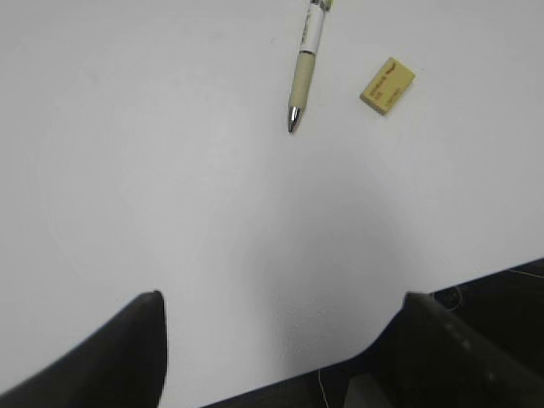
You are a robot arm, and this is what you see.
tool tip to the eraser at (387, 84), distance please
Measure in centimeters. 21.6 centimetres
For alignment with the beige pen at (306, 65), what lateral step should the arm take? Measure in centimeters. 1.7 centimetres right
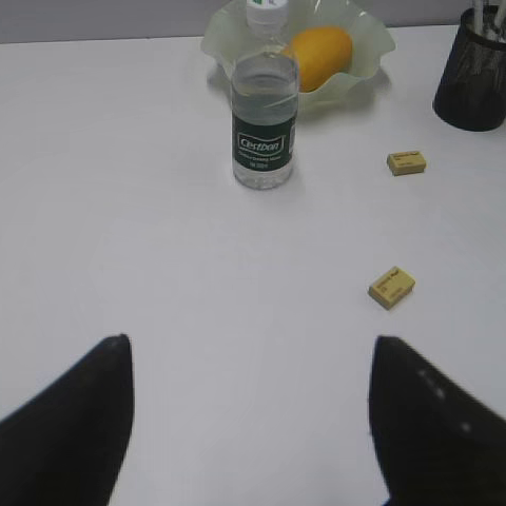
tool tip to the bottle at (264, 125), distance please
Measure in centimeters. 33.4 centimetres
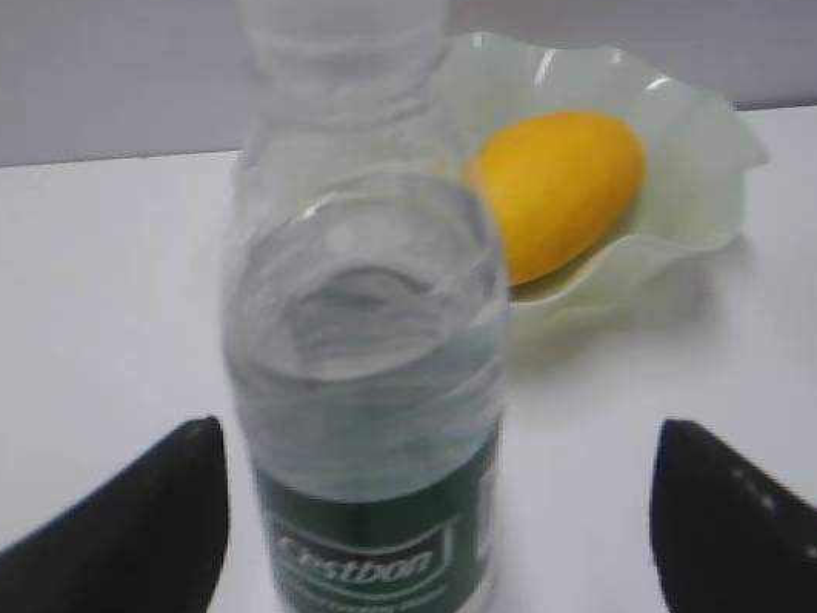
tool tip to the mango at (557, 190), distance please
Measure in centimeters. 23.7 centimetres
